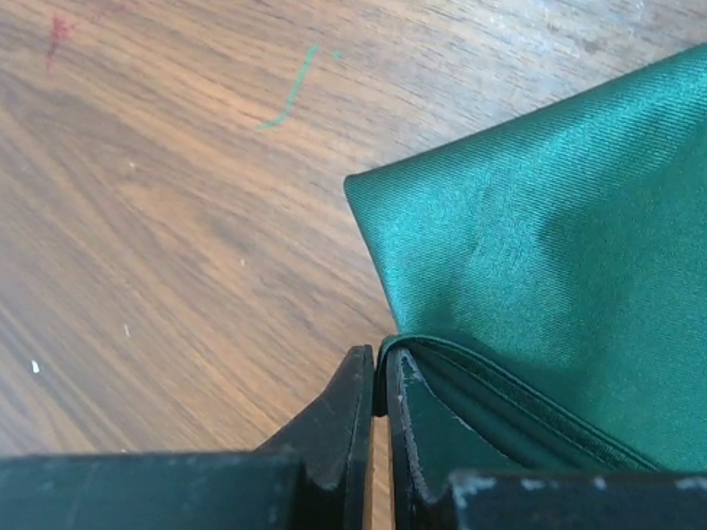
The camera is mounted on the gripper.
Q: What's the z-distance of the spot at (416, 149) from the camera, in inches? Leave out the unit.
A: 6.1
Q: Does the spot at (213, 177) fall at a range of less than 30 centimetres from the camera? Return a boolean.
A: true
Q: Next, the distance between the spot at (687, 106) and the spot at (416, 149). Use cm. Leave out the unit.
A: 6.8
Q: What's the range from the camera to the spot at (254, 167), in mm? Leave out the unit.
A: 192
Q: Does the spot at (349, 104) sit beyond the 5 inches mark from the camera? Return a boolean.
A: true
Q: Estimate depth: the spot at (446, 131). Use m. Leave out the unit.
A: 0.149
